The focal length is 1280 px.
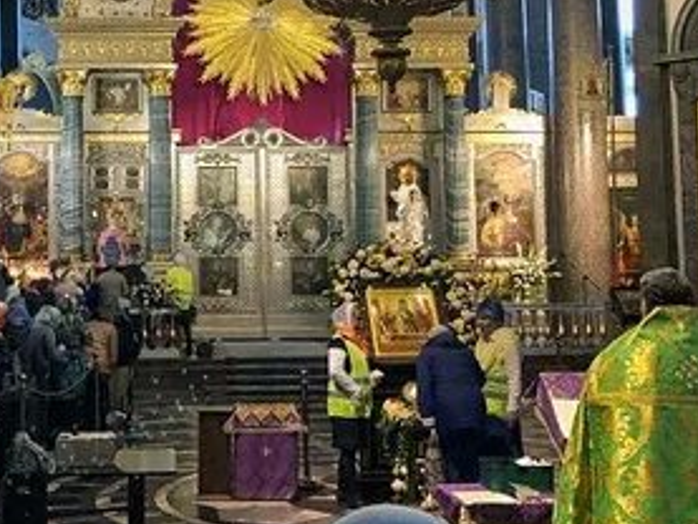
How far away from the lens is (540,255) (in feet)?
68.3

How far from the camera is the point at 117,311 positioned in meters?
15.1

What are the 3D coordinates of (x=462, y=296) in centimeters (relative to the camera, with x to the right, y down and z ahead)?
(100, 29, 1170)

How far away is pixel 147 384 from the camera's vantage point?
56.6ft

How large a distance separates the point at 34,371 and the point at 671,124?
7359 millimetres

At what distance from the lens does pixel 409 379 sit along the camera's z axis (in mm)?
11117

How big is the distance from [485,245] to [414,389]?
469 inches

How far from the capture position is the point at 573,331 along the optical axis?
54.7ft

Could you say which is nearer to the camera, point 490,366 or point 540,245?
point 490,366

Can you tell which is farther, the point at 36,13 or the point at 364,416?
the point at 36,13

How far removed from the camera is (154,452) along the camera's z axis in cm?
724

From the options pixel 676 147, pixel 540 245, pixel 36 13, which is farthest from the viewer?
pixel 36 13

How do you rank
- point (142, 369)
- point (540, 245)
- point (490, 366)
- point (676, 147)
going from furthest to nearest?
point (540, 245) → point (142, 369) → point (676, 147) → point (490, 366)

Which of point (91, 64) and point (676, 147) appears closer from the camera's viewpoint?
point (676, 147)

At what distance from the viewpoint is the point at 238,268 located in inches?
880

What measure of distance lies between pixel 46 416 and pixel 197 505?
6.27ft

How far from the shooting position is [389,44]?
343 inches

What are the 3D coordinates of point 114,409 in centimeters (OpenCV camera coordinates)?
(-262, 165, 1435)

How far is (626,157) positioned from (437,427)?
13069 millimetres

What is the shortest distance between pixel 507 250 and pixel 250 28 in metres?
6.11

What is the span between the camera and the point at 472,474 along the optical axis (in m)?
8.71

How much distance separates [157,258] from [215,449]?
37.6 ft

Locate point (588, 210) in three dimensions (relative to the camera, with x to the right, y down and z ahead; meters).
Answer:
(3.24, -0.72, 18.00)
